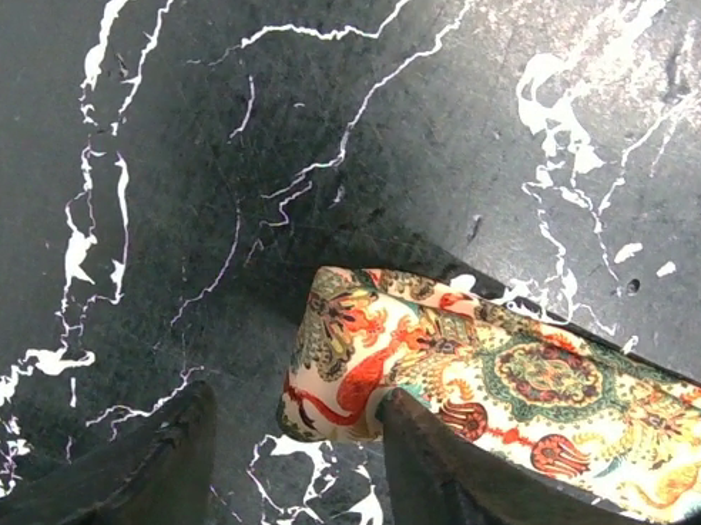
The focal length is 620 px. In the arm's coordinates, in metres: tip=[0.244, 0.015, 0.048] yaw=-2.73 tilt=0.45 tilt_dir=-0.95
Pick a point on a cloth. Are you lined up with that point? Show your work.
Cloth: at (651, 446)
Where the gripper would land: (298, 392)
Offset right in the picture: about 0.095 m
Offset up in the picture: about -0.021 m
Picture right, in the arm's axes = (cos(yaw), sin(yaw)) = (cos(-2.73), sin(-2.73)) = (-0.916, -0.400)
Picture up, in the arm's axes = (-sin(yaw), cos(yaw)) = (0.400, -0.916)
Move = offset right * picture right + offset up * picture up = 0.095 * (-0.916, -0.400) + (-0.021) * (0.400, -0.916) = (-0.095, -0.019) m
Target = tip + move = (0.244, 0.015) + (-0.095, -0.019) = (0.149, -0.004) m
Length of the move = sqrt((-0.095)^2 + (-0.019)^2) = 0.097 m
Lined up (within 0.02 m)? 0.097 >= 0.02, so no
